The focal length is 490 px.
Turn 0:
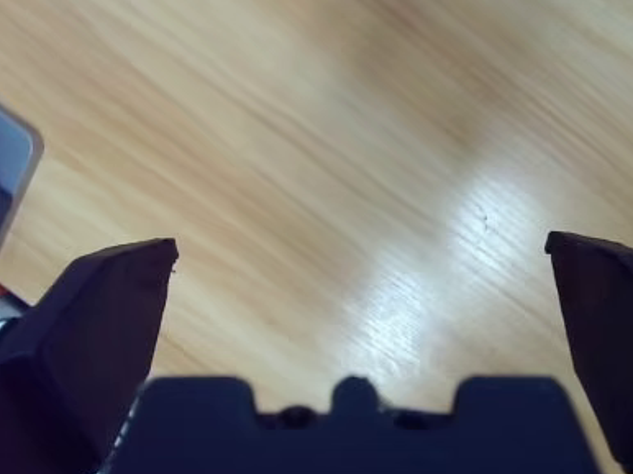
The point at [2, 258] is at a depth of 34.5 cm.
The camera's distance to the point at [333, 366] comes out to 30.5 cm.
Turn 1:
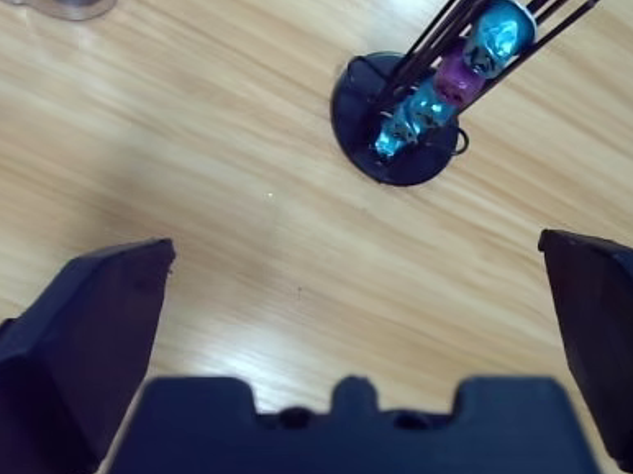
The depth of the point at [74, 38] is 34.6 cm.
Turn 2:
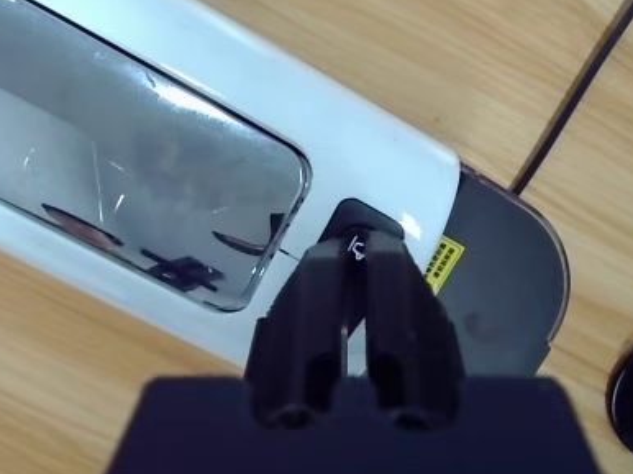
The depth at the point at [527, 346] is 18.5 cm.
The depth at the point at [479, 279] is 18.3 cm.
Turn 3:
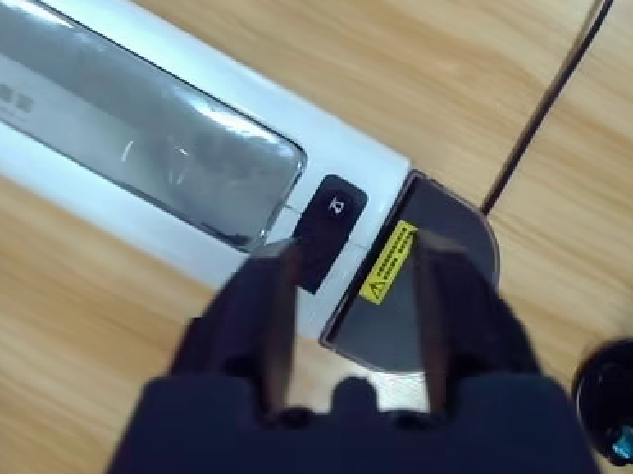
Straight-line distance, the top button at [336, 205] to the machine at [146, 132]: 8.2 cm.
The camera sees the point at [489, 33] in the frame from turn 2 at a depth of 33.2 cm.
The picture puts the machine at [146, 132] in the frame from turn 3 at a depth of 20.5 cm.
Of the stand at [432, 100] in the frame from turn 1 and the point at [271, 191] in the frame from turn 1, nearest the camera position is the stand at [432, 100] in the frame from turn 1.
